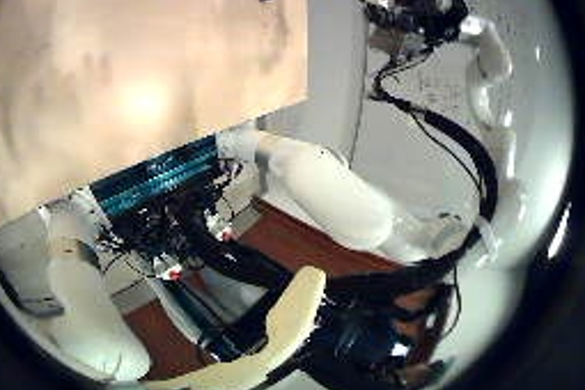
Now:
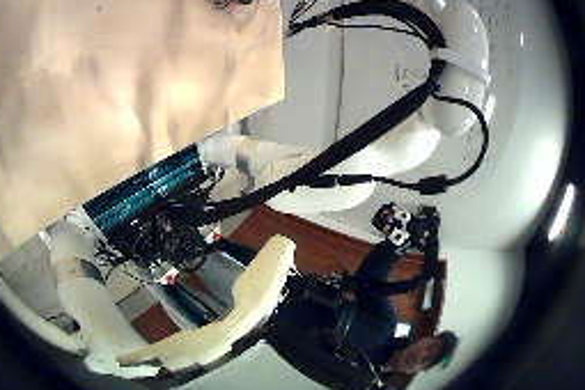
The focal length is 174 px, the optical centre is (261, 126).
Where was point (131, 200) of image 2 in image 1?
[141, 187]
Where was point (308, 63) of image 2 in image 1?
[330, 67]
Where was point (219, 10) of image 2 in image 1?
[241, 5]
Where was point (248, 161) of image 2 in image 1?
[268, 160]
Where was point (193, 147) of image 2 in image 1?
[212, 139]
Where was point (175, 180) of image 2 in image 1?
[189, 172]
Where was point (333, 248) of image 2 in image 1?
[344, 260]
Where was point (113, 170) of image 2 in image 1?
[126, 154]
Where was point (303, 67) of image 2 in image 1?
[325, 71]
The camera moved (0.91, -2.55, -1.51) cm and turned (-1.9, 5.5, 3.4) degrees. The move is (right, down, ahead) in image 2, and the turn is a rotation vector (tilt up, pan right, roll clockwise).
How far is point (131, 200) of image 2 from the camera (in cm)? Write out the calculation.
In image 1: (141, 187)
Lens distortion: too large to triangulate
Depth by eye ~ 32.3 cm
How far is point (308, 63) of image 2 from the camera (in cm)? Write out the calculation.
In image 1: (330, 67)
Lens distortion: small
Without the rotation = (330, 67) rotated by (1.9, -5.5, -3.4) degrees = (308, 59)
Shift in y = 59 - 63 = -4 px, too small to triangulate
Depth by eye ~ 112.2 cm
